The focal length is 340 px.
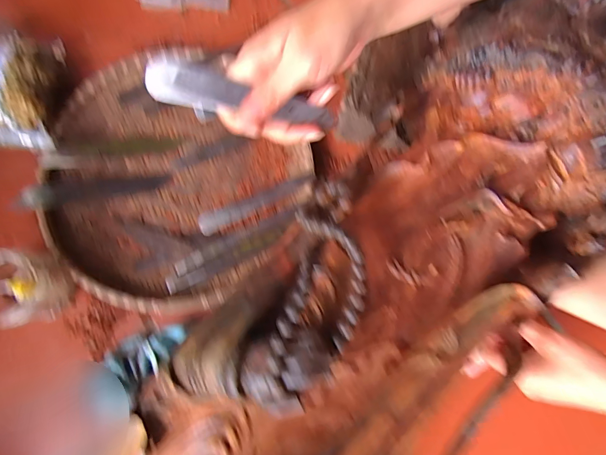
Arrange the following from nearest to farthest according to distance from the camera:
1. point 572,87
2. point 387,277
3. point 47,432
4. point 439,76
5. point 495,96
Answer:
point 387,277
point 572,87
point 495,96
point 439,76
point 47,432

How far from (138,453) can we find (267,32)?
28.2 centimetres

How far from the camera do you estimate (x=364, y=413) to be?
0.597 feet

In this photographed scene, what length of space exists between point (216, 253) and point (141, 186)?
141 mm

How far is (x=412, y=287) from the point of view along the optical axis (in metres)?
0.222

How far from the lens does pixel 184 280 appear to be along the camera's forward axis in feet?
1.375

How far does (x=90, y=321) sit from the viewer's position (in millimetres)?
416

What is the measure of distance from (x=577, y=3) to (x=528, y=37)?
77mm

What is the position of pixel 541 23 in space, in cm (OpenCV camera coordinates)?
(18.9, -16.2, 27.1)

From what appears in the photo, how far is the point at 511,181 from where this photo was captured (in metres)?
0.265

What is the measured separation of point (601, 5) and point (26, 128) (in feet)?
1.958

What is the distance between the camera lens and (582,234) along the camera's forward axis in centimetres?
29.6

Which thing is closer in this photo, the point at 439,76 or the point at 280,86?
the point at 280,86

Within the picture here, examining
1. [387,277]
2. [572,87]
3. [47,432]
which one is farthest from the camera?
[47,432]

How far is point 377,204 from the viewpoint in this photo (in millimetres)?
262

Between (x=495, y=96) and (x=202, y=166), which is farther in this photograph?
(x=202, y=166)

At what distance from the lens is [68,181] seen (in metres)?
0.436

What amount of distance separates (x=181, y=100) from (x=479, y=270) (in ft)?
0.787

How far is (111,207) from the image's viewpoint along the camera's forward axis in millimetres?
443

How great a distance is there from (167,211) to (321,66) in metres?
0.300

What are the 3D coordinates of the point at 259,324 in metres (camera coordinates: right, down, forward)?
(-0.027, 0.059, 0.206)

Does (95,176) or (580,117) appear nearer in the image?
(580,117)

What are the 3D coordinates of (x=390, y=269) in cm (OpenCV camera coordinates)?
(5.8, 2.8, 22.7)
